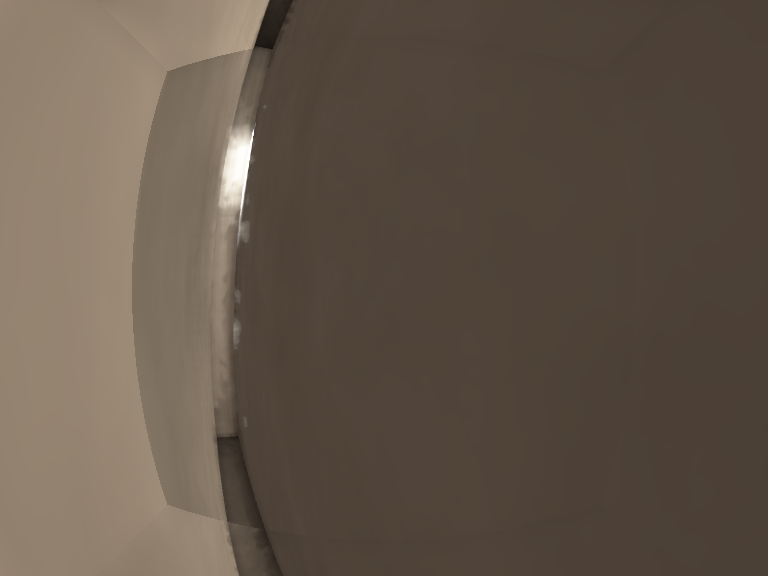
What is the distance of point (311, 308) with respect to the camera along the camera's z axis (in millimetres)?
454

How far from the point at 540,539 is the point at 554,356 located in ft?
0.335

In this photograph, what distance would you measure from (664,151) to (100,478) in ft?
0.751

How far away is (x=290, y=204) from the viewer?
62.4 cm

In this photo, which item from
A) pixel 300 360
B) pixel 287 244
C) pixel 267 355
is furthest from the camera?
pixel 267 355

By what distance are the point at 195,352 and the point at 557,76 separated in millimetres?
675

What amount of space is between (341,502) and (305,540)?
327 millimetres

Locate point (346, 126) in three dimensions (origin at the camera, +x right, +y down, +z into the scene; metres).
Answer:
(-0.049, -0.209, 0.378)

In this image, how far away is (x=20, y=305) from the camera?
0.032 m

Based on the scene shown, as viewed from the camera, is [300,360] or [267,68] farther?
[267,68]

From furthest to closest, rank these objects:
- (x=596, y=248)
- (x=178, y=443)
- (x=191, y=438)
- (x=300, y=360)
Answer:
(x=300, y=360) > (x=191, y=438) > (x=178, y=443) > (x=596, y=248)

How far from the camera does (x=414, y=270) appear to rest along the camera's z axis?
0.237 metres

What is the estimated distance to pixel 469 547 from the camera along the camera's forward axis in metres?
0.160

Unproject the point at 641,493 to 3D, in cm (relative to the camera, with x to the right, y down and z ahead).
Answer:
(10.6, 8.5, 8.2)

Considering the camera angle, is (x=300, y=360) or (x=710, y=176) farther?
(x=300, y=360)

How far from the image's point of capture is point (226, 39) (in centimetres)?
27.5

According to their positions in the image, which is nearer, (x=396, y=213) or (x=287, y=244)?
(x=396, y=213)

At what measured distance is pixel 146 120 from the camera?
9.9 cm

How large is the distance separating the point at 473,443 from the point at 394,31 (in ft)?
1.310

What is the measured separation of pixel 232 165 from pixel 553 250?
2.568 metres

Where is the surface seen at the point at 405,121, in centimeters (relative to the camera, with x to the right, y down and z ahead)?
(1.9, -14.6, 25.5)

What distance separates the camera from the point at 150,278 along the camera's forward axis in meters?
0.157

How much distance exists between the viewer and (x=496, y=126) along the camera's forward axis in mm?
167
